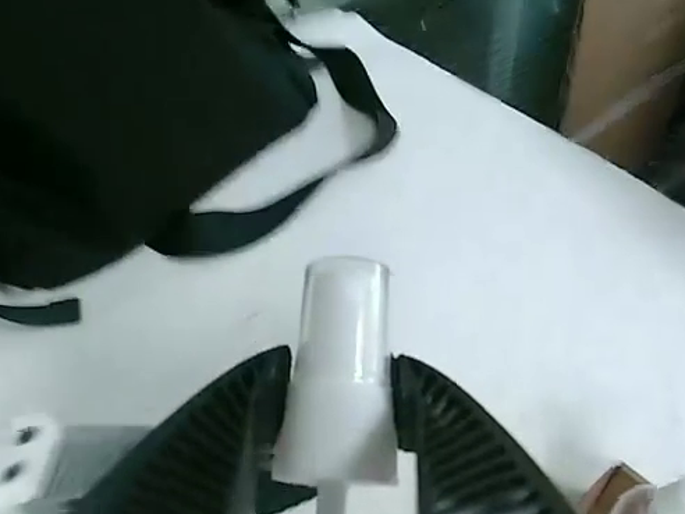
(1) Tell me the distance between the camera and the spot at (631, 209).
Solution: 0.522 m
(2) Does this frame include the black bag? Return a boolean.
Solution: true
